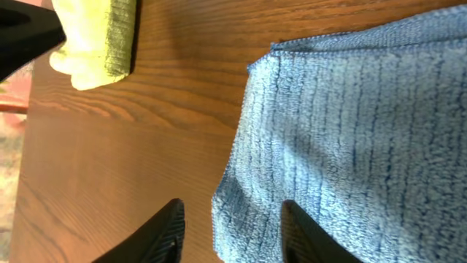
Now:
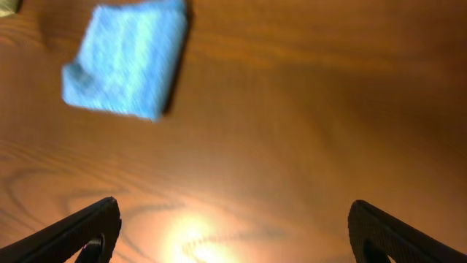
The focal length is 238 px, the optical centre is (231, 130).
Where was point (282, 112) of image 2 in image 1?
out of view
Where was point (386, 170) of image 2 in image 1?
out of view
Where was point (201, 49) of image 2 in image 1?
out of view
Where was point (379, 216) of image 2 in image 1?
on the gripper
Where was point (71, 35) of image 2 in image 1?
[206, 104]
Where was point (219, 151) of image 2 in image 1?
out of view
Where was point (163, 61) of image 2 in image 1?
out of view
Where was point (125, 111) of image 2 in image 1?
out of view
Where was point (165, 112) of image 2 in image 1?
out of view
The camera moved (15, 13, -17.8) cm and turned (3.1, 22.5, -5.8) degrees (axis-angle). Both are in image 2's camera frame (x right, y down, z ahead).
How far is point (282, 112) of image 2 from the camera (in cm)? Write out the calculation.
In image 1: out of view, so can't triangulate
Estimated depth ≈ 26.3 cm
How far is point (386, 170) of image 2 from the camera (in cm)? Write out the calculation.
In image 1: out of view, so can't triangulate
Estimated depth ≈ 22.8 cm
